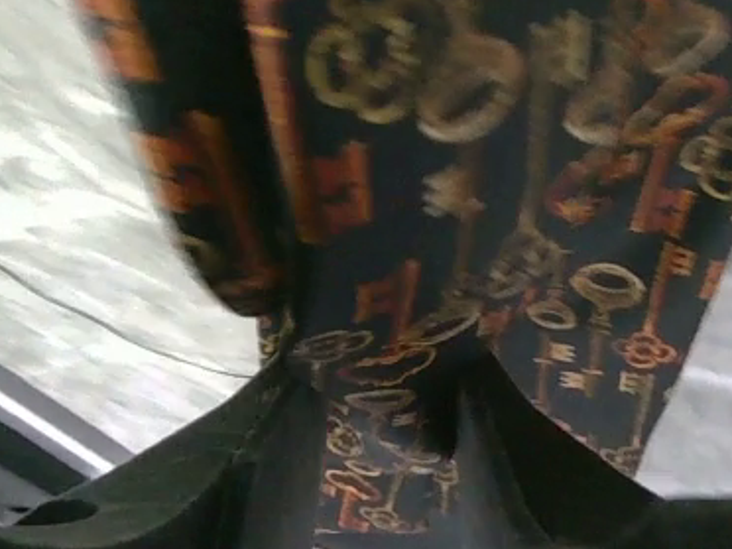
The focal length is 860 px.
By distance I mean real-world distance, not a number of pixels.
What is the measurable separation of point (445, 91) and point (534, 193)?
0.83 inches

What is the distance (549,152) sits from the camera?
0.098 meters

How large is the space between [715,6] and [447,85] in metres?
0.029

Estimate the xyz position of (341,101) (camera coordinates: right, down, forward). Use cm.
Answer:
(-0.2, -1.7, 8.5)

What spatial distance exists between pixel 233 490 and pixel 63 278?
0.087 m

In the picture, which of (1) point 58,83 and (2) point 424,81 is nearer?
(2) point 424,81

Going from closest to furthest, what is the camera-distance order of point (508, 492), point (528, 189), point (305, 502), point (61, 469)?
point (508, 492) → point (528, 189) → point (305, 502) → point (61, 469)

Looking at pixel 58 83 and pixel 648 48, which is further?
pixel 58 83

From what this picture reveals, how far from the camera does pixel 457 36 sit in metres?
0.083

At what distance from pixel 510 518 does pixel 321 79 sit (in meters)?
0.044

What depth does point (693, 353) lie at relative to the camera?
140 mm

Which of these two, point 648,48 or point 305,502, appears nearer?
point 648,48

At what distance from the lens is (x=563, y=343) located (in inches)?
5.08

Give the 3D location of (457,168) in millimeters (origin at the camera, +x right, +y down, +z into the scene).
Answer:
(10, -12, 95)

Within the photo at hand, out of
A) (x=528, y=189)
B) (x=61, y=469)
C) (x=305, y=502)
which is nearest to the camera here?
(x=528, y=189)

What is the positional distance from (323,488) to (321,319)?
5.1 cm

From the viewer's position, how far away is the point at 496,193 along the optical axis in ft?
0.329

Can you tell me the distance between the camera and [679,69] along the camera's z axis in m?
0.090

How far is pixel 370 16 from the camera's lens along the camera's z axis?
7.9cm

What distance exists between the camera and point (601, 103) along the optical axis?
9.3 centimetres

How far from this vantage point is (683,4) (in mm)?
85

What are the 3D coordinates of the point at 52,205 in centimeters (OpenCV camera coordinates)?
(-5.0, -1.1, 13.9)

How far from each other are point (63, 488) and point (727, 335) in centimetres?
17.4
